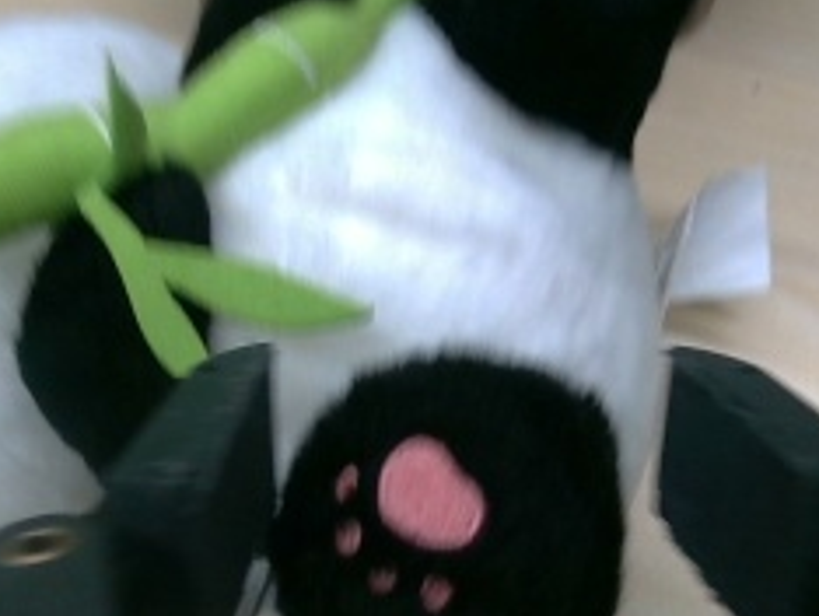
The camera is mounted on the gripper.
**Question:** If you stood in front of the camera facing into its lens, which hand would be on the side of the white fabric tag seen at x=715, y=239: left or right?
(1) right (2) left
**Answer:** 2

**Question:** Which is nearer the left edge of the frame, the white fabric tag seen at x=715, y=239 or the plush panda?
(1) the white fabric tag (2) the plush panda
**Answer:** 2

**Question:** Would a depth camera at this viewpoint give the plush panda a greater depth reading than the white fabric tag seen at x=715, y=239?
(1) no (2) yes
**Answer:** 1

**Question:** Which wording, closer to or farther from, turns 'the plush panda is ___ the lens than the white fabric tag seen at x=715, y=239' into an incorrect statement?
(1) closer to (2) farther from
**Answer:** 2

